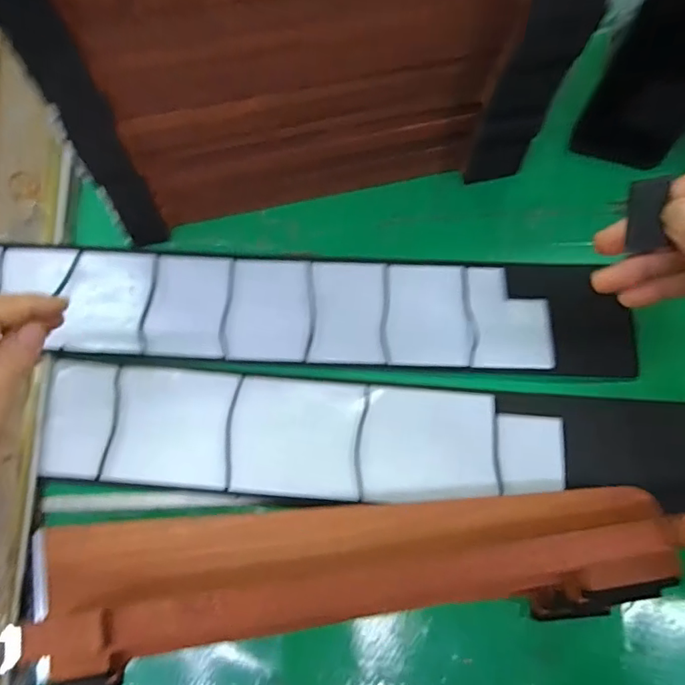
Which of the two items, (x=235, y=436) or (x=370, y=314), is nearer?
(x=235, y=436)

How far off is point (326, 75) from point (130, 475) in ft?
1.05

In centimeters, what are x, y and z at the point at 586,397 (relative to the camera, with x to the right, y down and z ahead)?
(18.5, 4.5, 42.3)

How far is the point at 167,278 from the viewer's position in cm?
43.8

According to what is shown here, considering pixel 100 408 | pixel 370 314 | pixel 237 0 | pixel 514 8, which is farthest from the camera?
pixel 370 314

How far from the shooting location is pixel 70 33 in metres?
0.29

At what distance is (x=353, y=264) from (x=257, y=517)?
0.806ft

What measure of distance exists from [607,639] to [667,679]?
0.138 feet

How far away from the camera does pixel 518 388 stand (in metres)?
0.43

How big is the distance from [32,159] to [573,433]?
0.53 meters

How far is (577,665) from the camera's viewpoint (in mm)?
362

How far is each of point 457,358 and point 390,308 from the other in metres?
0.07

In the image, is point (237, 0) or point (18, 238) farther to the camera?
point (18, 238)

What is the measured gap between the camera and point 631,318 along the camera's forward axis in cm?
44.4

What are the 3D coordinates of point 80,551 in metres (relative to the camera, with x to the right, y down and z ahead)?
(-0.145, 0.116, 0.271)

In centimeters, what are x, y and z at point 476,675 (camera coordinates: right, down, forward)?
(9.5, 23.9, 36.7)

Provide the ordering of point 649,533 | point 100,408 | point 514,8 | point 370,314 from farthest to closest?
point 370,314, point 100,408, point 514,8, point 649,533

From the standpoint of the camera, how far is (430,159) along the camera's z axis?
490 mm

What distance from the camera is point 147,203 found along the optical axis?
0.41 metres

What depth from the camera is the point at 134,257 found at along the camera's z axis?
1.469ft

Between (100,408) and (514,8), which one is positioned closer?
(514,8)

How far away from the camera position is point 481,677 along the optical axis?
0.37 meters

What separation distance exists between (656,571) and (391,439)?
0.585 ft
